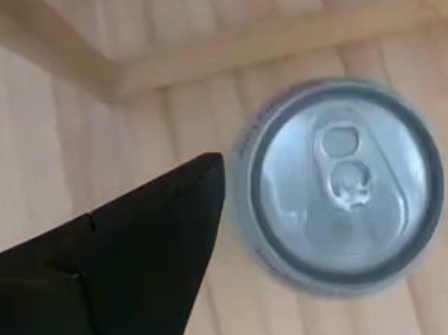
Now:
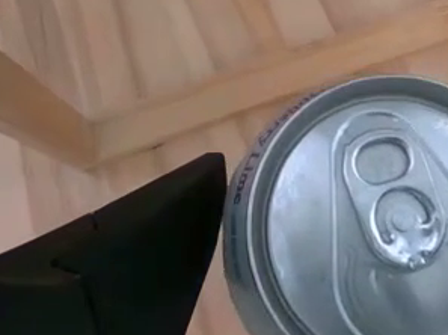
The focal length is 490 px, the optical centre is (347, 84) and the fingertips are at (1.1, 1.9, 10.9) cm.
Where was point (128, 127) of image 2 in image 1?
[143, 72]
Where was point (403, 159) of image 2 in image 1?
[355, 142]
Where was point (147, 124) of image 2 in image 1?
[158, 71]
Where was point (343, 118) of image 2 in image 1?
[319, 113]
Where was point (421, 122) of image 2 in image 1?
[371, 117]
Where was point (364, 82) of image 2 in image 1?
[334, 87]
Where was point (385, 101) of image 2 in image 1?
[348, 98]
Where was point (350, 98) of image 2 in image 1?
[326, 99]
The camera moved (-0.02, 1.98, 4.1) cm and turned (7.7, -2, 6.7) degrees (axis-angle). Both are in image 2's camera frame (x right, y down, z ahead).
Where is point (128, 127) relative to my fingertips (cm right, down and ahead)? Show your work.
In image 1: (143, 72)
Lens distortion: small
Corrected for the turn = (143, 72) rotated by (-7.7, 2, -6.7) degrees = (165, 161)
Parallax in x = 165 - 128 = 37 px
Pixels from centre = 165 - 347 = -182 px
Depth = (focal length * move right - pixels from centre * move ahead) / parallax = (490 * (-0.02) - (-182) * 4.1) / 37 = (-9.8 - (-746.2)) / 37 = 736.4 / 37 = 19.9 cm
Right of the camera = (x - centre x) * depth / focal length = (128 - 347) * 19.9 / 490 = -8.9 cm
Down from the camera = (y - centre y) * depth / focal length = (127 - 84) * 19.9 / 490 = 1.7 cm
Offset = (right, down, depth) - fingertips = (-8.9, 1.7, 19.9) - (1.1, 1.9, 10.9) = (-10.0, -0.2, 9.0) cm
Between the fingers? no
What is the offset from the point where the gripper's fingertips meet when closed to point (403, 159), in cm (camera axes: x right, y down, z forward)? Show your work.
In image 1: (355, 142)
Lens distortion: small
Corrected for the turn = (355, 142) rotated by (-7.7, 2, -6.7) degrees = (383, 208)
Parallax in y = 208 - 159 = 49 px
Pixels from centre = 208 - 84 = 124 px
Depth = (focal length * move down - pixels from centre * move ahead) / parallax = (490 * 1.98 - 124 * 4.1) / 49 = (970.2 - 508.4) / 49 = 461.8 / 49 = 9.4 cm
Right of the camera = (x - centre x) * depth / focal length = (403 - 347) * 9.4 / 490 = 1.1 cm
Down from the camera = (y - centre y) * depth / focal length = (159 - 84) * 9.4 / 490 = 1.4 cm
Offset = (right, down, depth) - fingertips = (1.1, 1.4, 9.4) - (1.1, 1.9, 10.9) = (0.0, -0.5, -1.5) cm
Between the fingers? yes
